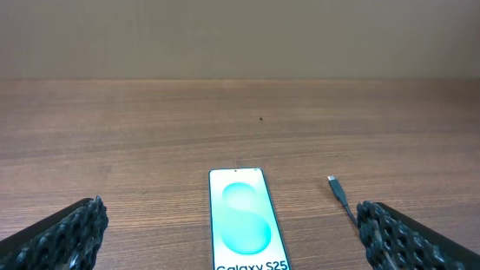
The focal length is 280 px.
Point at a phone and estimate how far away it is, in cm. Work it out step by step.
Position in the image: (248, 244)
Edge pixels: (211, 221), (275, 218)
Span in pixels = √((275 − 211)² + (221 − 218)²) = 64 px
True span ≈ 6.7 cm
Distance = focal length × true span ÷ span in pixels = 280 × 6.7 ÷ 64 = 29.3 cm
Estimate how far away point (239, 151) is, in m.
0.403
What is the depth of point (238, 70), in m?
0.622
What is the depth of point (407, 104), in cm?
57.1
